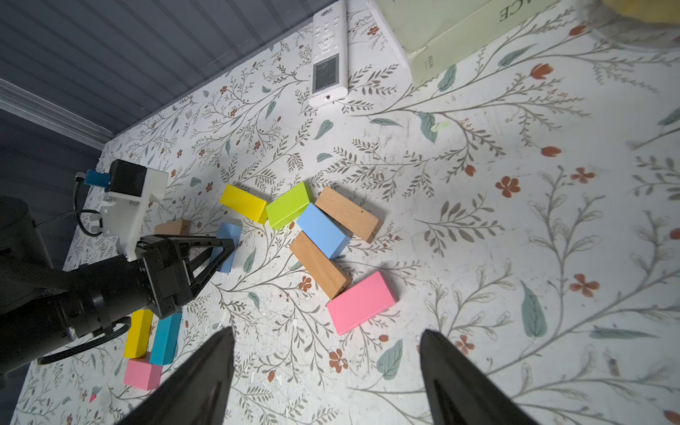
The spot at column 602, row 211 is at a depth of 6.7 in.
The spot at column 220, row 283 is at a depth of 12.7 in.
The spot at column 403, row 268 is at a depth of 8.7 in.
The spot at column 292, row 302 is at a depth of 10.5 in.
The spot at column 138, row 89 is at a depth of 22.9 in.
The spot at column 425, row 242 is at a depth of 8.6 in.
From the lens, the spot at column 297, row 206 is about 11.1 in away.
